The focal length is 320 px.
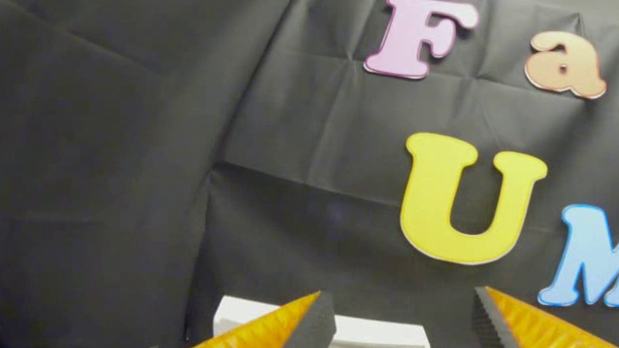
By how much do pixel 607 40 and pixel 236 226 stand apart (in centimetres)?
137.4

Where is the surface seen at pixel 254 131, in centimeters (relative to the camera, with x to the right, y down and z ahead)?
(-17.2, -14.3, 94.3)

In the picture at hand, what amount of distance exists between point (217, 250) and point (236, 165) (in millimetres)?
286

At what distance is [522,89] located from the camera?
69.4cm

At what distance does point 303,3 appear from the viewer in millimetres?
1037

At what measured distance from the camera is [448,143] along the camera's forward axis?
73.0cm

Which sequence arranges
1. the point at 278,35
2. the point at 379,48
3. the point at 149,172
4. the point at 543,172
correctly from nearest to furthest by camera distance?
the point at 543,172, the point at 149,172, the point at 379,48, the point at 278,35

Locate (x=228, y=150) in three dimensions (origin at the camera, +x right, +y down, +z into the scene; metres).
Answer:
(-0.253, -0.076, 0.950)

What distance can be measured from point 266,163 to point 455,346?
0.766 meters

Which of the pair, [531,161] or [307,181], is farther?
[307,181]

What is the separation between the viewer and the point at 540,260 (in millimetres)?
595

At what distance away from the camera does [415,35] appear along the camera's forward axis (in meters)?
0.854

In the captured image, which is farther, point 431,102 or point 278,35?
point 278,35

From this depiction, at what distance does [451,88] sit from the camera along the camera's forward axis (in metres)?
0.775

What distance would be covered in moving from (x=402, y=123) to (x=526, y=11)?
25.84 inches

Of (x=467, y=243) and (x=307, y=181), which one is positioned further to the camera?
(x=307, y=181)

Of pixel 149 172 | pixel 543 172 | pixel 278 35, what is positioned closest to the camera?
pixel 543 172

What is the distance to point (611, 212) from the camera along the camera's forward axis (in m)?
0.525

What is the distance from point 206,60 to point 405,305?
3.006 ft

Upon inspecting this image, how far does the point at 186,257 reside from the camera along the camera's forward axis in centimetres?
87.4

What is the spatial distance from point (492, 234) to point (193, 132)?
0.847 m

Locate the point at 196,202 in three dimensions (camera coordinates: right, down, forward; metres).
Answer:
(-0.344, 0.095, 0.899)

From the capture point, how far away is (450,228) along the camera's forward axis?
69.3cm
